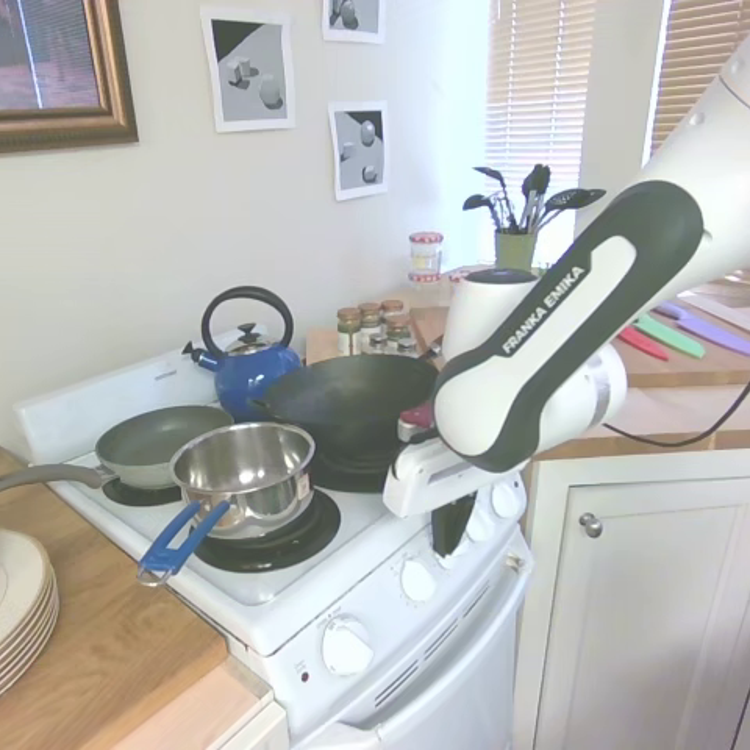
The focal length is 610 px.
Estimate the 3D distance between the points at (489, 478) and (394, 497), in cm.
13.0
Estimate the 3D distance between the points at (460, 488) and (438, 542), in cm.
10.4
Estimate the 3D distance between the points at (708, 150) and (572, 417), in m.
0.214
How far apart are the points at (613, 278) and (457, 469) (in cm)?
31.5
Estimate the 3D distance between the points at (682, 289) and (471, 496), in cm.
37.3
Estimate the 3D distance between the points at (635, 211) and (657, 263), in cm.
3.4
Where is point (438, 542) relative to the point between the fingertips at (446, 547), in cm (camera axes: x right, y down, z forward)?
-1.1, -0.7, -0.6
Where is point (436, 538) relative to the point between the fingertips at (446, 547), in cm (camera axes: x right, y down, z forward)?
-1.3, -1.3, -0.7
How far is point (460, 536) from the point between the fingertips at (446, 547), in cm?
2.6
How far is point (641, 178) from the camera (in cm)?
38.7
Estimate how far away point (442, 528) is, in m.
0.716
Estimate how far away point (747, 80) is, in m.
0.341
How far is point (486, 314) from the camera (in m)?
0.563
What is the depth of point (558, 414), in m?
0.483
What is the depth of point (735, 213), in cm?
35.4
